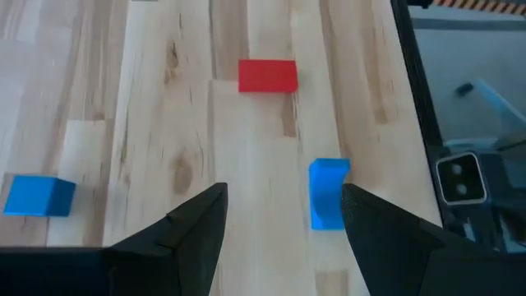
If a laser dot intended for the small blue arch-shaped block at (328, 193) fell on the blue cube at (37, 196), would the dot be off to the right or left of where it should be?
left
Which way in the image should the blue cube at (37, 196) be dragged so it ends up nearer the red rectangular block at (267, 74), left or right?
right
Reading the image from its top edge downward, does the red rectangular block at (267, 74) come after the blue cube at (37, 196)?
no
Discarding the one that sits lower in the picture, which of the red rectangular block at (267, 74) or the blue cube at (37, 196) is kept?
the red rectangular block
